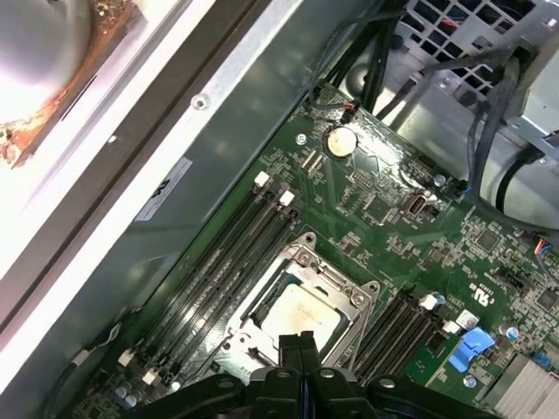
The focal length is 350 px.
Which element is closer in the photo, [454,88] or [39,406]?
[39,406]

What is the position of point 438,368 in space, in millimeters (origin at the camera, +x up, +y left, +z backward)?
(-93, -96, -205)

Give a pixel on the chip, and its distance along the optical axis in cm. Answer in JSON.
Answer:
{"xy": [301, 316], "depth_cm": 23.1}

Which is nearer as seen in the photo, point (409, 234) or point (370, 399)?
point (370, 399)

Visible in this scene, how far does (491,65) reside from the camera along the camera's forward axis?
8.38 inches

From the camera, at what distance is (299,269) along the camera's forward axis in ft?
0.77

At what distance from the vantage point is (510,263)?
239mm

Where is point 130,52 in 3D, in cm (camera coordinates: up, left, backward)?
(12.5, 11.5, -26.8)

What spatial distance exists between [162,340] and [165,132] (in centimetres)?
18.8

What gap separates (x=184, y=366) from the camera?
239 mm

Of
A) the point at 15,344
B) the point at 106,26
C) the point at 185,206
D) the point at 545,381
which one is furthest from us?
the point at 106,26

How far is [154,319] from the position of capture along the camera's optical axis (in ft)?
0.78

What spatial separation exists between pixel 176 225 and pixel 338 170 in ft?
0.39

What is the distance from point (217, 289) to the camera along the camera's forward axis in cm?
23.7

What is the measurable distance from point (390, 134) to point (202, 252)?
155 mm

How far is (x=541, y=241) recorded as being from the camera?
0.726 ft

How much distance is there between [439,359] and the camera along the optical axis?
20.9cm

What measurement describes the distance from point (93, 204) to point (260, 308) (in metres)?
0.16
